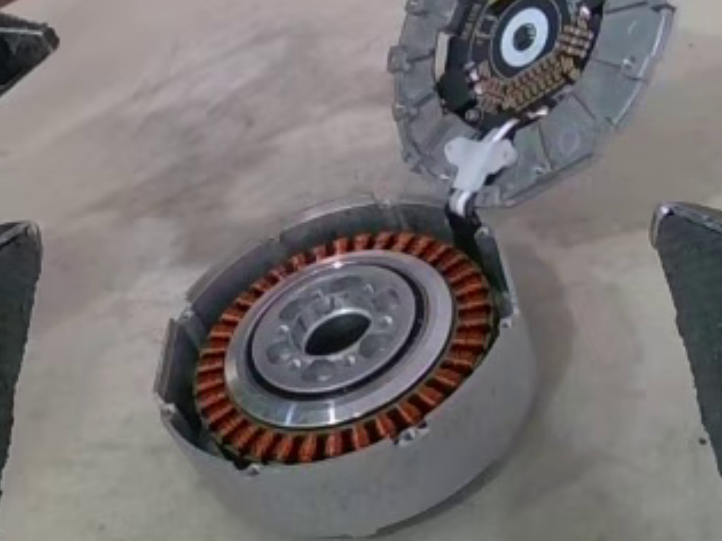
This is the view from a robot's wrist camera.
1. For this image, determine the depth of point 308,260. Use cm. No need to be exact. Return JSON.
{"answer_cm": 21}
2. For this image, determine the depth of point 599,418. Use cm. No need to be exact. Return JSON.
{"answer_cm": 18}
3. For this image, determine the depth of point 457,200. Use cm. No need to be exact. Return JSON.
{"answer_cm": 19}
4. For this image, determine the depth of point 14,248. Use cm. No need to be exact. Return JSON.
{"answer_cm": 9}
5. For this image, determine the depth of point 79,120. Use cm. No need to be exact. Return JSON.
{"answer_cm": 38}
6. For this image, determine the depth of point 564,44. Use cm. No need to be exact. Return JSON.
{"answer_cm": 18}
